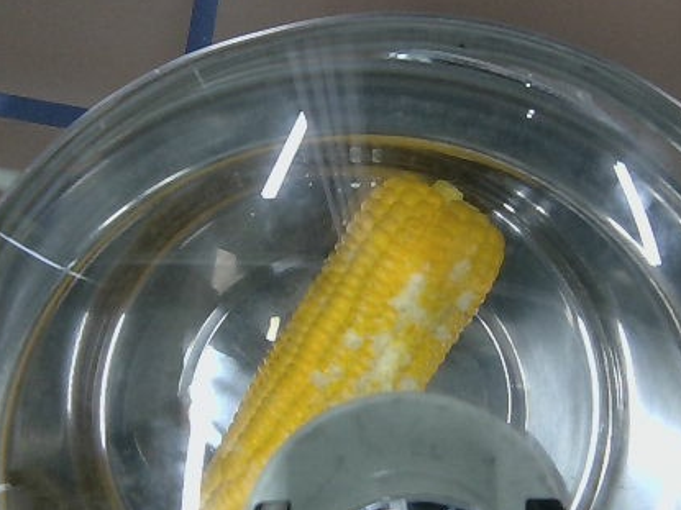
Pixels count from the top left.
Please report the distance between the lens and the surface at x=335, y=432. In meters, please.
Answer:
approximately 0.166 meters
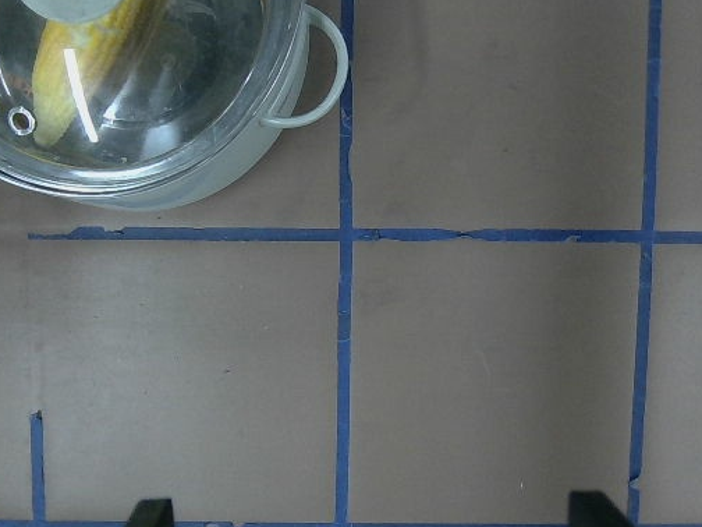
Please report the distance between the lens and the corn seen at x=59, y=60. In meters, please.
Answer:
approximately 0.405 meters
